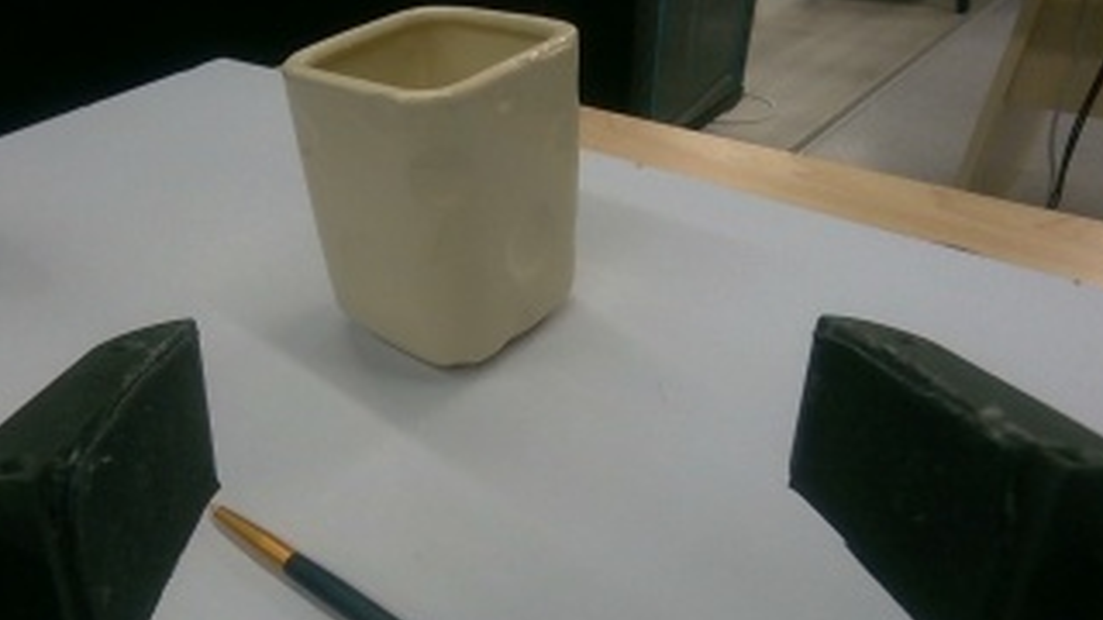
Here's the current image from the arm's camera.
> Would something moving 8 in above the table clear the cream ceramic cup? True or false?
true
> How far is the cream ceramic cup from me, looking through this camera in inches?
8.8
